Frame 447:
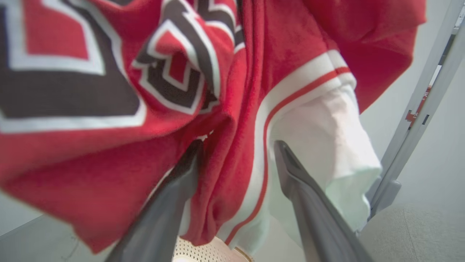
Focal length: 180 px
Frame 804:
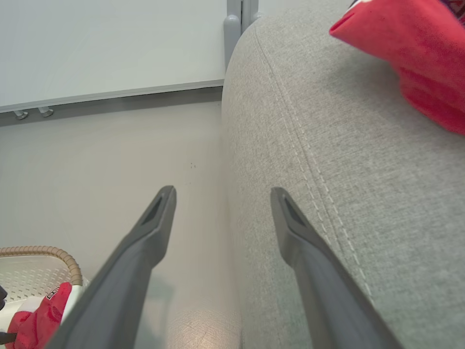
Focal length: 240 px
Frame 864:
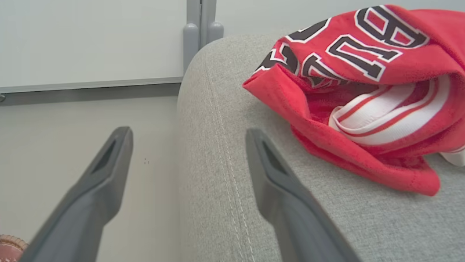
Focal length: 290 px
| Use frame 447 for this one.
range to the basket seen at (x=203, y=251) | 511 mm |
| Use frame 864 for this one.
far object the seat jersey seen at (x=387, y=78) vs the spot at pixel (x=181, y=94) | The spot at pixel (x=181, y=94) |
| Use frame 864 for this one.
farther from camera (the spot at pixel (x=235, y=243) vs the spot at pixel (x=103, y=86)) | The spot at pixel (x=103, y=86) |
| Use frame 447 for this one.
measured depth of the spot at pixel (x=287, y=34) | 89 mm |
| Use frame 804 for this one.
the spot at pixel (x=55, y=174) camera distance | 562 mm |
